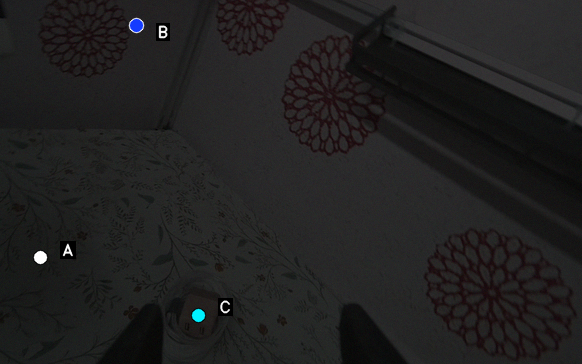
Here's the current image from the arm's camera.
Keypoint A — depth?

13.9 in

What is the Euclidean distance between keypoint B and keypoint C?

22.3 in

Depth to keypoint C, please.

14.9 in

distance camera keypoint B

24.1 in

